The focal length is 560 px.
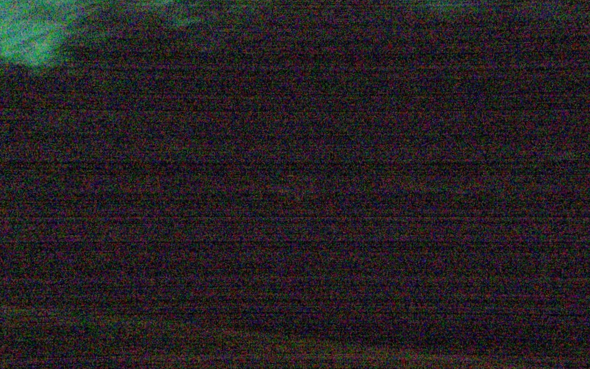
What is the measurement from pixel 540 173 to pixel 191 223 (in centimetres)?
400

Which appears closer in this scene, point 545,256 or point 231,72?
point 545,256

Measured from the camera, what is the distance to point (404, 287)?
512 centimetres

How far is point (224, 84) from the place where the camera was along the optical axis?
23.2ft

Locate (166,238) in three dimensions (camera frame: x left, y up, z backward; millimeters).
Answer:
(1469, -599, -6438)

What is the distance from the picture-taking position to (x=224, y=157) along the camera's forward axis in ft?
26.9

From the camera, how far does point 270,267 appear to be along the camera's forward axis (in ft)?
21.7

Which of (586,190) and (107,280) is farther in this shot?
(107,280)

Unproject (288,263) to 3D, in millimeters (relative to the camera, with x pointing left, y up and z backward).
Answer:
(72, -885, -6493)

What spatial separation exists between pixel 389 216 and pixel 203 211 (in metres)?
2.47

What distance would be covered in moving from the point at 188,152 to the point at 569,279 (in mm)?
4428

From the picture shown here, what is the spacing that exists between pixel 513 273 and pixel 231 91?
149 inches

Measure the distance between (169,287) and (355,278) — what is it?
2.49 metres

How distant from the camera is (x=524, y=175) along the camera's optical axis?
6.30 meters

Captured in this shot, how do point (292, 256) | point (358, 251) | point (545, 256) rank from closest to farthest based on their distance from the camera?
1. point (545, 256)
2. point (358, 251)
3. point (292, 256)

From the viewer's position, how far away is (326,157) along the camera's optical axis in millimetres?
6152

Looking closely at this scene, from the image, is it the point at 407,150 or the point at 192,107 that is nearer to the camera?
the point at 407,150

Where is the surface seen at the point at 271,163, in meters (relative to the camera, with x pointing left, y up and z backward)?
(0.25, 0.21, -6.00)

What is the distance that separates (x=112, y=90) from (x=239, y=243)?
108 inches

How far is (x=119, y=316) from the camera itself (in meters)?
7.02

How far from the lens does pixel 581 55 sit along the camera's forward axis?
15.9 feet

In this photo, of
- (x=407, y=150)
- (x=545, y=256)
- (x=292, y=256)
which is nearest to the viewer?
(x=545, y=256)

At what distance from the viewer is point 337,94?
594cm
